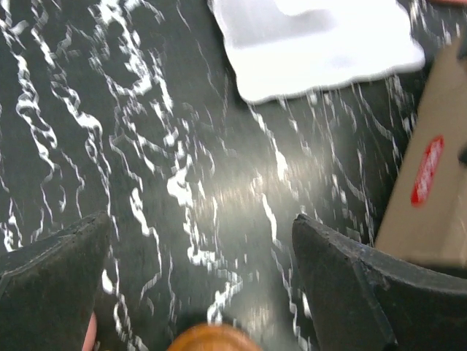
What about the brown saucer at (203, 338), within 100 mm of the jaw tips? Return a boolean.
Answer:
false
